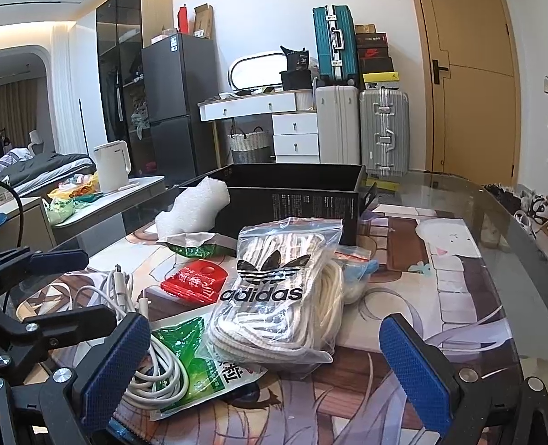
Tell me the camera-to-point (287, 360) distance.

115 millimetres

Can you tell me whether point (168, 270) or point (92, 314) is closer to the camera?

point (92, 314)

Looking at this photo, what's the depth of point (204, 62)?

2257 millimetres

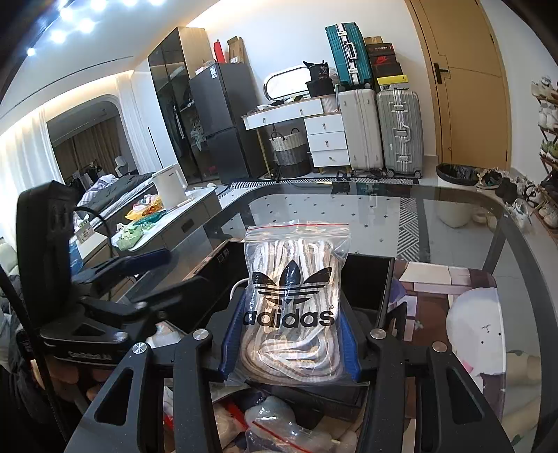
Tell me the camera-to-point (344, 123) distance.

1531 millimetres

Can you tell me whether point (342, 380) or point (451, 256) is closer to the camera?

point (342, 380)

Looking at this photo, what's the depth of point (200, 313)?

199 millimetres

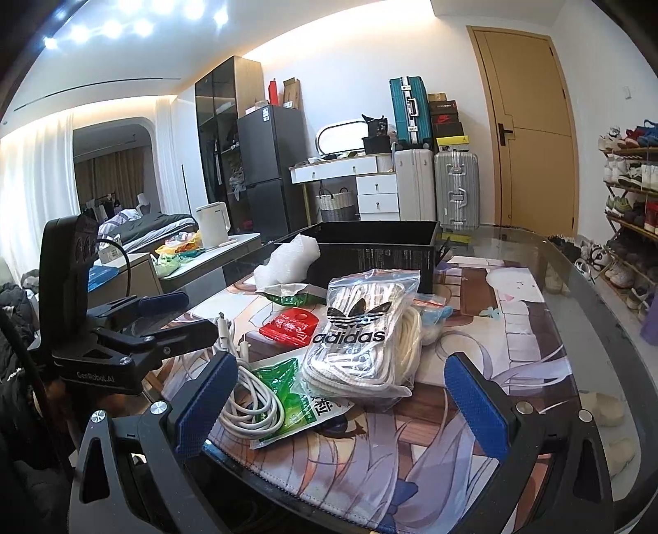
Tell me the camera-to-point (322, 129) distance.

2242 millimetres

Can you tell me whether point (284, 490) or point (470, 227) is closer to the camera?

point (284, 490)

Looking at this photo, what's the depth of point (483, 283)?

291 millimetres

